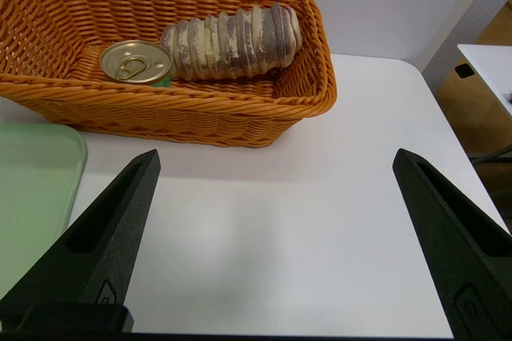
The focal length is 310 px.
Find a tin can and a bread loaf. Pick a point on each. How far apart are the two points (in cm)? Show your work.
Tin can: pixel (135, 62), depth ≈ 30.3 cm
Bread loaf: pixel (232, 42), depth ≈ 31.0 cm
Difference in the image plane ≈ 9.7 cm
Depth difference = 31.0 - 30.3 = 0.7 cm
Distance = √(difference in the image plane² + depth difference²) = √(9.7² + 0.7²) = 9.7 cm
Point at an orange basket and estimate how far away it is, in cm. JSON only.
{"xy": [157, 118], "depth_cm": 27.1}
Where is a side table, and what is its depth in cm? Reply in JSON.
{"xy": [502, 71], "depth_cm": 92.2}
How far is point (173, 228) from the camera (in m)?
0.265
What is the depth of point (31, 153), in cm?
28.3
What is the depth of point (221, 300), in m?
0.235
